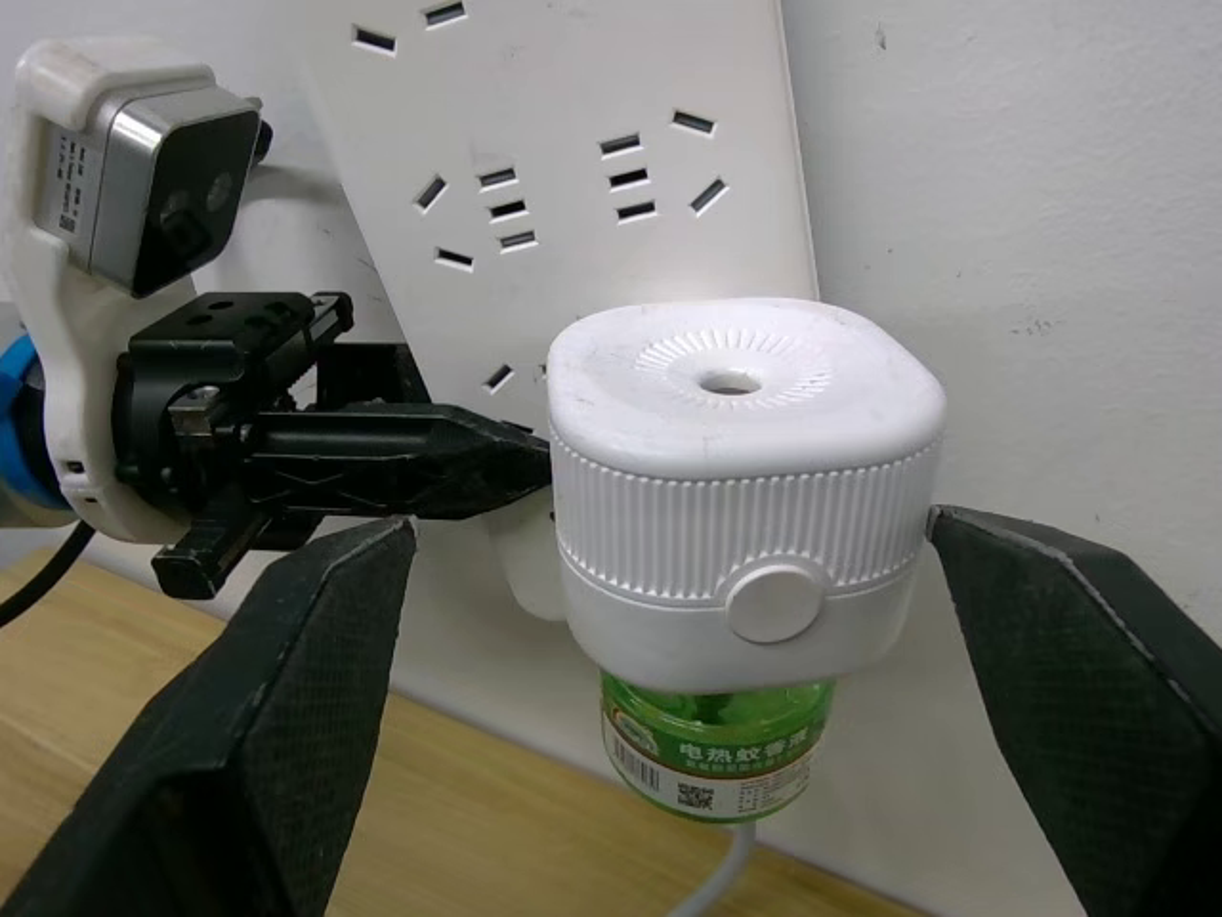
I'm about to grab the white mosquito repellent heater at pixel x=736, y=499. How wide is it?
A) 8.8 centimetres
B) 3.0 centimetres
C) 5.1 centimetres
C)
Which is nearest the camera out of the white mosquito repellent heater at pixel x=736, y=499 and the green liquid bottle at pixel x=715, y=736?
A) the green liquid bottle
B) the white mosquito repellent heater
B)
